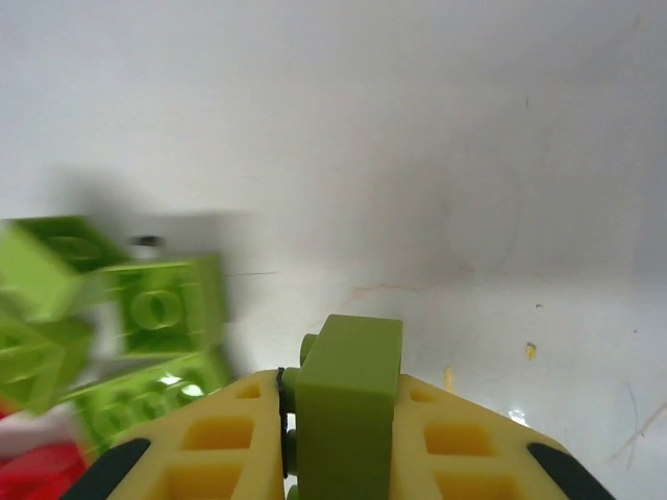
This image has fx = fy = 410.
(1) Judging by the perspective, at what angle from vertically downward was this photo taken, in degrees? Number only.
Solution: 12
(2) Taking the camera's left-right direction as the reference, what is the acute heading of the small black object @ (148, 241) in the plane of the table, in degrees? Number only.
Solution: 1
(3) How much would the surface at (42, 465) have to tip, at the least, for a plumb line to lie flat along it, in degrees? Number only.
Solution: 5
